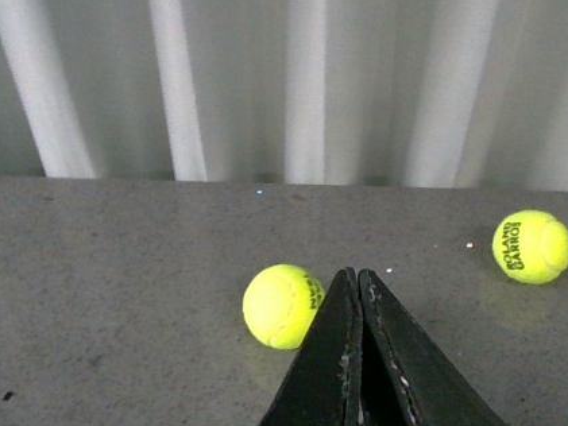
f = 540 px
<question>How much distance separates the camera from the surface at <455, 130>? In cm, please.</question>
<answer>58.2cm.</answer>
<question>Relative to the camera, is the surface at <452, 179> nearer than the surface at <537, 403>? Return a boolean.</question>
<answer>False</answer>
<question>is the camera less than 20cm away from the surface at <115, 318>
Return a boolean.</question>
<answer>False</answer>
